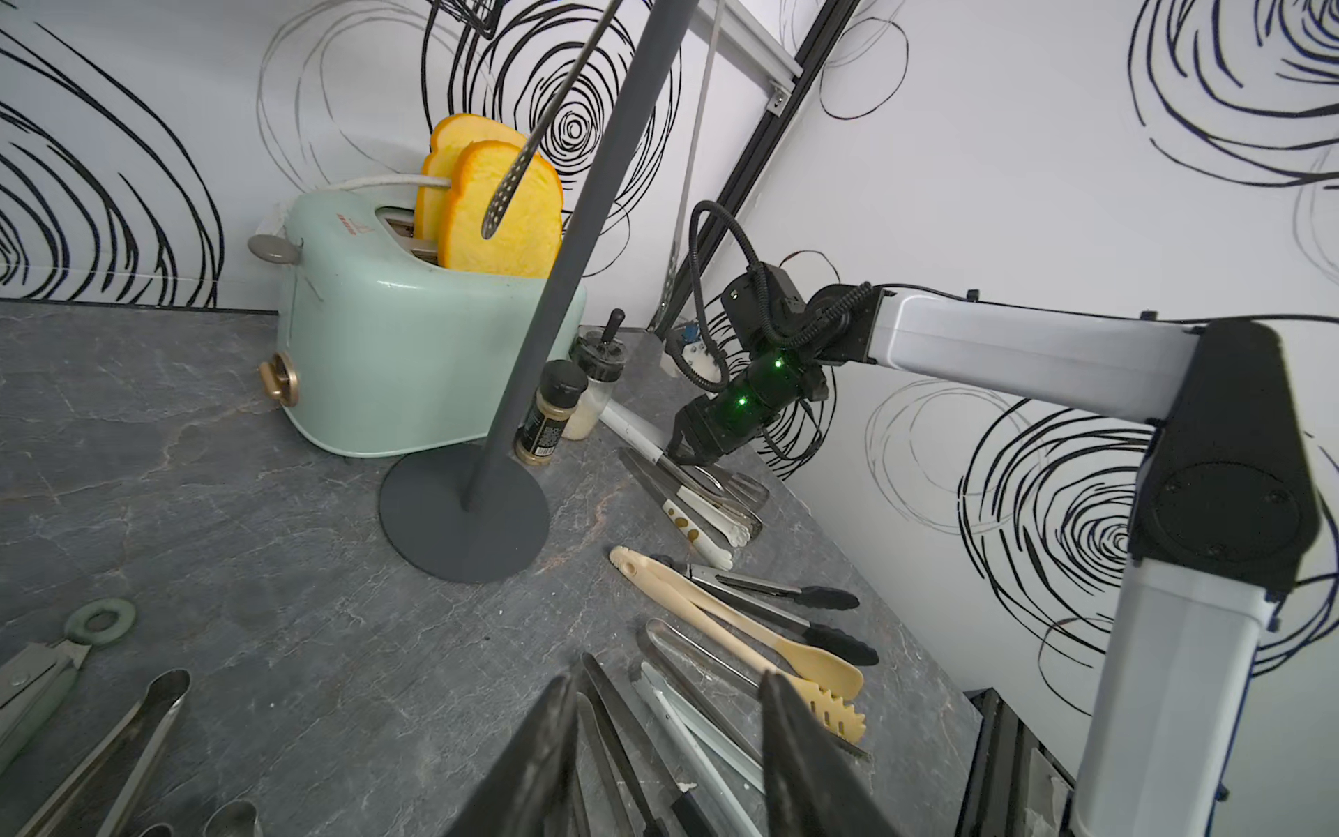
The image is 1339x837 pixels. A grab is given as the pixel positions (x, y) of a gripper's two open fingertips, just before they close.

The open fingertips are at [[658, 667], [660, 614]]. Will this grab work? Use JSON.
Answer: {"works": true}

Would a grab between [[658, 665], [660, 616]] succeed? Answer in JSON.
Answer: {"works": true}

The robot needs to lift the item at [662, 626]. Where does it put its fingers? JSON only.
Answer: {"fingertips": [[656, 614], [659, 663]]}

